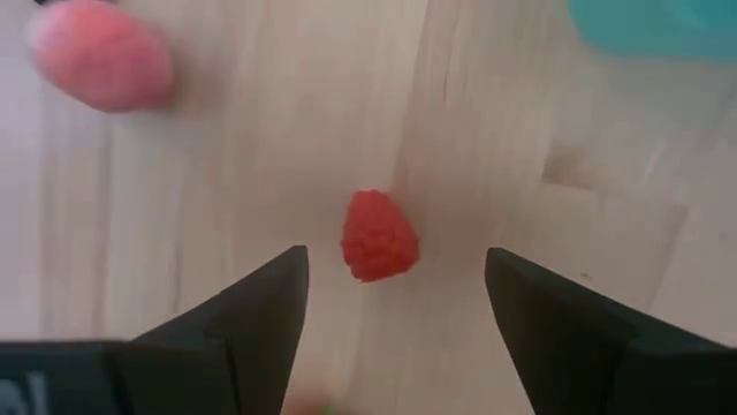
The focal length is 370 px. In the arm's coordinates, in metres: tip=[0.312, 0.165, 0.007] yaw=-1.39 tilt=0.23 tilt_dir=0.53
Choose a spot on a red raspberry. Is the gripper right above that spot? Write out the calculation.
Red raspberry: pixel (380, 243)
Spot straight below the gripper: (403, 267)
Offset right in the image ≈ -0.007 m
Offset up in the image ≈ 0.008 m
Image right, in the arm's axes = (cos(yaw), sin(yaw)) = (cos(-1.39), sin(-1.39)) = (0.180, -0.984)
Image up, in the arm's axes = (-sin(yaw), cos(yaw)) = (0.984, 0.180)
Move = offset right * image right + offset up * image up = -0.007 * (0.180, -0.984) + 0.008 * (0.984, 0.180) = (0.007, 0.008) m
Target = tip + move = (0.312, 0.165) + (0.007, 0.008) = (0.319, 0.173) m
Distance to move = sqrt(0.007^2 + 0.008^2) = 0.011 m
Lined up (within 0.02 m)? 0.011 < 0.02, so yes
